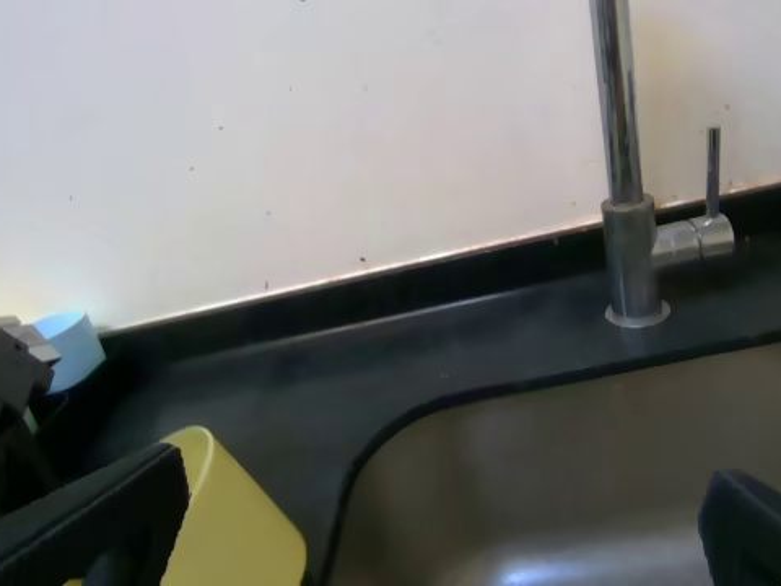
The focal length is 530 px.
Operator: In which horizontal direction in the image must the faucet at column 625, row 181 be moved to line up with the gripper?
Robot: left
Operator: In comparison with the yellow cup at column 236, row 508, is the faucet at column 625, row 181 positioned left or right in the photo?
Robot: right
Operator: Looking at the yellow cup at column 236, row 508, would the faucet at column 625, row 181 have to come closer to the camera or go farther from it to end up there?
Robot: closer
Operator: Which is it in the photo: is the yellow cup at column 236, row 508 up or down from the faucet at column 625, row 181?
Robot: down
